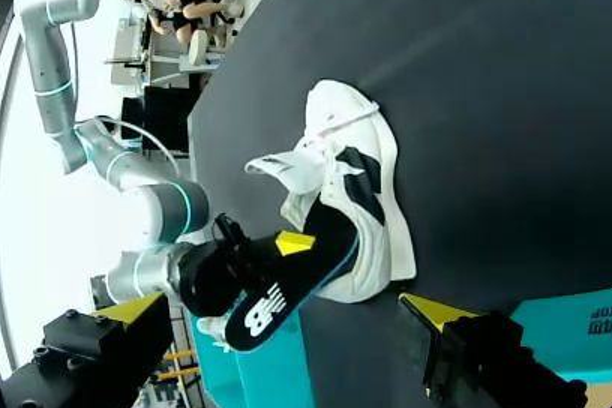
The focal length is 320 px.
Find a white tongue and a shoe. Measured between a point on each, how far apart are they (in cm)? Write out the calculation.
White tongue: pixel (297, 168), depth ≈ 33.0 cm
Shoe: pixel (341, 164), depth ≈ 35.8 cm
Difference across the image ≈ 5.1 cm
Depth difference = 35.8 − 33.0 = 2.8 cm
Distance = √(difference across the image² + depth difference²) = √(5.1² + 2.8²) = 5.8 cm
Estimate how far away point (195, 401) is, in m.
2.775
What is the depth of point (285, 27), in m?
0.578
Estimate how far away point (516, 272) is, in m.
0.234
